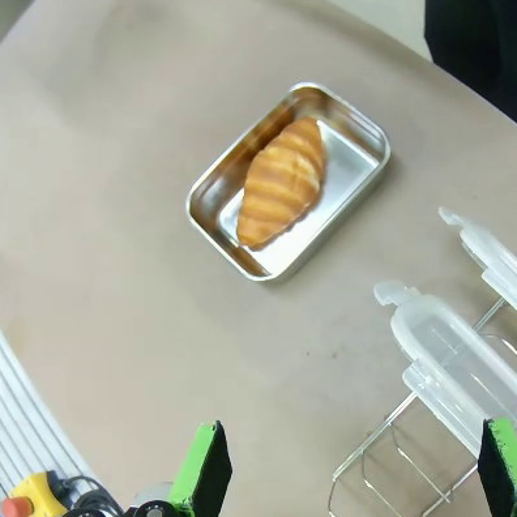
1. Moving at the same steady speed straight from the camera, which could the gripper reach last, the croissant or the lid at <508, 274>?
the croissant
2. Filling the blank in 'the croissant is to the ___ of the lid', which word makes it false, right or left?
right
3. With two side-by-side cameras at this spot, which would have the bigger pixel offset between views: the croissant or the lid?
the lid
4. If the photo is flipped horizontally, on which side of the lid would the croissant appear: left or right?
right
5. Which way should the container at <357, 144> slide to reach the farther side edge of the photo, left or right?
left
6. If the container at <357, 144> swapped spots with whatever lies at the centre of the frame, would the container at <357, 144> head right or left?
left
